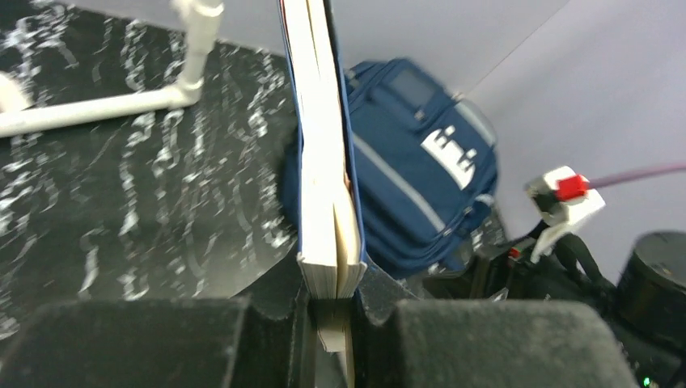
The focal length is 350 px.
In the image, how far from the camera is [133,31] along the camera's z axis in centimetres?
55.1

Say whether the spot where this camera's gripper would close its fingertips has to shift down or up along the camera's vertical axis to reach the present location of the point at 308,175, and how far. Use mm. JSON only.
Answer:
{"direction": "up", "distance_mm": 23}

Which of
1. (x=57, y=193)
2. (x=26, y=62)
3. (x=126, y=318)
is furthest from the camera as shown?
(x=26, y=62)

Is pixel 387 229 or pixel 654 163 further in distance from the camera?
pixel 654 163

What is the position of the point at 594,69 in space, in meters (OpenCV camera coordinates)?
(0.499, -0.249, 0.669)

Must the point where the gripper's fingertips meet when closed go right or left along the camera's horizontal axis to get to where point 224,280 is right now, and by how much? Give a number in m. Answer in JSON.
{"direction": "left", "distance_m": 0.142}

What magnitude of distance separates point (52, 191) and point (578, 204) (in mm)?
539

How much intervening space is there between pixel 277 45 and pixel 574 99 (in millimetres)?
604

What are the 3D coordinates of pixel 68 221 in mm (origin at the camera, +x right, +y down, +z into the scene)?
(-309, 27, 398)

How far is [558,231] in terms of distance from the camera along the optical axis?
28.6cm

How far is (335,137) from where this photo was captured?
79 mm

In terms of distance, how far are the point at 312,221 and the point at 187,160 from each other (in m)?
0.475

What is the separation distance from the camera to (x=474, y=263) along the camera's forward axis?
0.311 meters

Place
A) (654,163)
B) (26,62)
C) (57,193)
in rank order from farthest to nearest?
(654,163), (26,62), (57,193)

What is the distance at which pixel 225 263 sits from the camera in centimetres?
45.8

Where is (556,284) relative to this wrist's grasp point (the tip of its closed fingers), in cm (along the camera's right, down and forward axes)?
(18.8, 5.5, 14.3)

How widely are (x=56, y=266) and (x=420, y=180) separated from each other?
486mm

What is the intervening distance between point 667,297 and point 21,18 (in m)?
0.760

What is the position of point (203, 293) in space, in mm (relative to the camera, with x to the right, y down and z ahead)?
(-165, 119, 430)

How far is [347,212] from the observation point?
7.8 centimetres

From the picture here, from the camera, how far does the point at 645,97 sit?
598 mm

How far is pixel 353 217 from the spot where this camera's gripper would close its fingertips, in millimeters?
72

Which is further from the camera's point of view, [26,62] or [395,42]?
[395,42]

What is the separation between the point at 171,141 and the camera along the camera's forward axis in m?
0.499

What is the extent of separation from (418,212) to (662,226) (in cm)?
42.0

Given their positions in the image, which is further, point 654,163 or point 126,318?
point 654,163

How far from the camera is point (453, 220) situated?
567mm
